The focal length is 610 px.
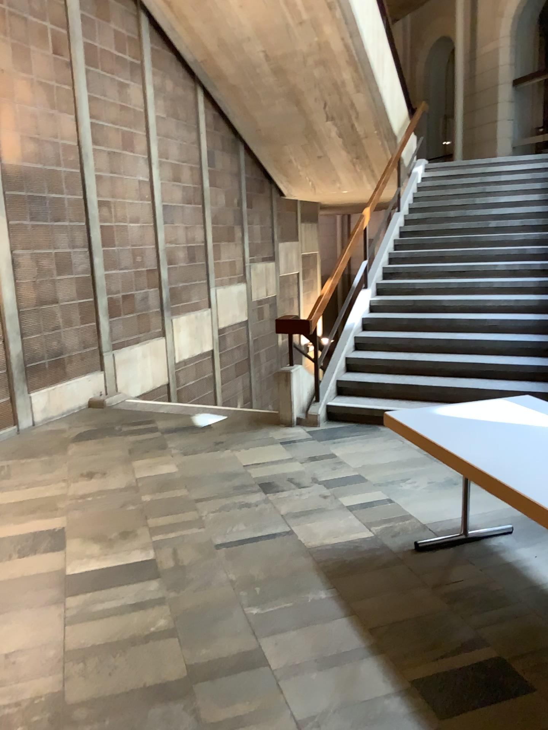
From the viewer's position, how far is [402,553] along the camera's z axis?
10.1 feet

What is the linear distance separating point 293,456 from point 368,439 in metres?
0.70

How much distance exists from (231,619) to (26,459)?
268 centimetres

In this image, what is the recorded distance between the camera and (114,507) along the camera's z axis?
373cm

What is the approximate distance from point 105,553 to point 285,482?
1.30 m

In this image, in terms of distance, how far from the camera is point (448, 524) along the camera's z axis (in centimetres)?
338

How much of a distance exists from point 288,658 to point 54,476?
2537 millimetres

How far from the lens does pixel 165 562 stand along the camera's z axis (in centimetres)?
309

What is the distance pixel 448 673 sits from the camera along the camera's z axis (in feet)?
7.37

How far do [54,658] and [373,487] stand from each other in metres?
2.17

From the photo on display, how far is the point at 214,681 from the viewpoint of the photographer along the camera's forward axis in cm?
224

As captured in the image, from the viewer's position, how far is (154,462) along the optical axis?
4.46 meters

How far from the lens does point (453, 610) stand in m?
2.62

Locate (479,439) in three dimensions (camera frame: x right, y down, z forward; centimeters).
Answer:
(89, 35, 261)

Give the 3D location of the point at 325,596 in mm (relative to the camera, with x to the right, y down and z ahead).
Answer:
(239, 1085, 2746)

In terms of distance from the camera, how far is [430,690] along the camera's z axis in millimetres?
2166

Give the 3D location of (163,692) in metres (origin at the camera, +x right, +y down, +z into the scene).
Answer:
(-0.40, 1.22, 2.19)
